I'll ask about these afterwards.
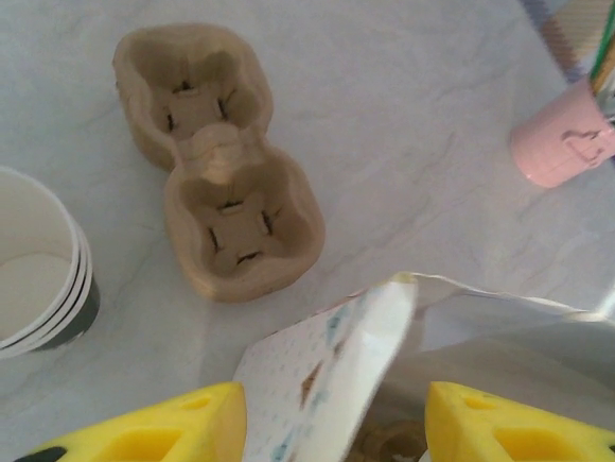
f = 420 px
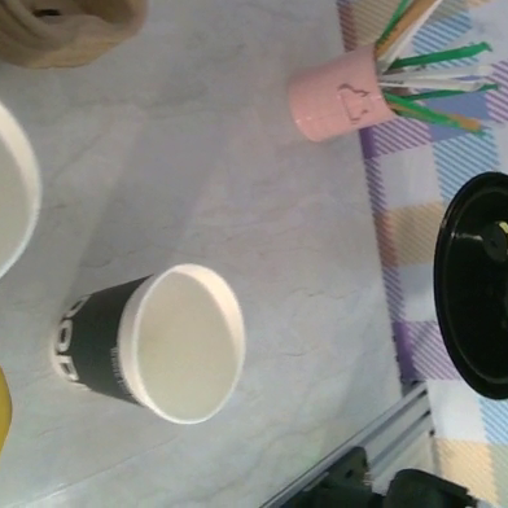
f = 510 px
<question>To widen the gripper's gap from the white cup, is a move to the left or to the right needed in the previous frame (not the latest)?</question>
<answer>Right.</answer>
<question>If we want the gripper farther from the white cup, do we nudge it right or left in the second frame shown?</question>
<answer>Right.</answer>
